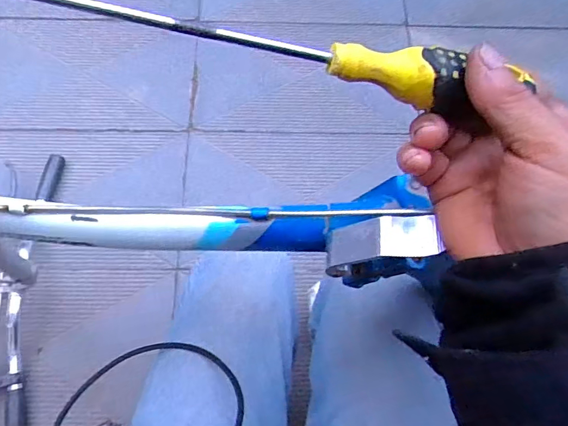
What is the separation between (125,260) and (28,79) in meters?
0.480

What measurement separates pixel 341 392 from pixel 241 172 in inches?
21.43

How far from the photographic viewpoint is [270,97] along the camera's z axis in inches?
36.96

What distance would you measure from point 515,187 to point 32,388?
0.840m

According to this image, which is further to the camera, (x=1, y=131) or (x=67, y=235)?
(x=1, y=131)

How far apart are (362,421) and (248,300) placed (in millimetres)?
164

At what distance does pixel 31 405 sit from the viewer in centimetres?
74.7

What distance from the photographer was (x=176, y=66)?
95.5 centimetres

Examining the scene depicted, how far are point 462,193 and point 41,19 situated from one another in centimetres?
108.1

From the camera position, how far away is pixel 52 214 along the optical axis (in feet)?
1.195

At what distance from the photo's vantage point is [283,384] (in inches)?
18.89

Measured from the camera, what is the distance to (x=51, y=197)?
846mm

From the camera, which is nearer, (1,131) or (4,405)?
(4,405)

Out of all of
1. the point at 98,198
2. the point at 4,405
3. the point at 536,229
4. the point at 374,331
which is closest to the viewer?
the point at 536,229

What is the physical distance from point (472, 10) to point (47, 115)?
3.362 ft

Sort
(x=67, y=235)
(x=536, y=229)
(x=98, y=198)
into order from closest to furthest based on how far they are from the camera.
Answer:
1. (x=536, y=229)
2. (x=67, y=235)
3. (x=98, y=198)

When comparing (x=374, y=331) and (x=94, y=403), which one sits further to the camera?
(x=94, y=403)

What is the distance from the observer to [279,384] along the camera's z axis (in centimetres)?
47.6

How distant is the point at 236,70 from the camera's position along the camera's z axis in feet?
3.100

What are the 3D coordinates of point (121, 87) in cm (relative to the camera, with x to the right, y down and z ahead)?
(-35.9, -27.9, 94.9)

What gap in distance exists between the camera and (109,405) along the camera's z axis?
74.5 centimetres

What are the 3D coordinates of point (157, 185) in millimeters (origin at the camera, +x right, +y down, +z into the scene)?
(-258, -56, 880)

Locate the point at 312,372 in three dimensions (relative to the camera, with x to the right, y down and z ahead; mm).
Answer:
(32, 179, 492)
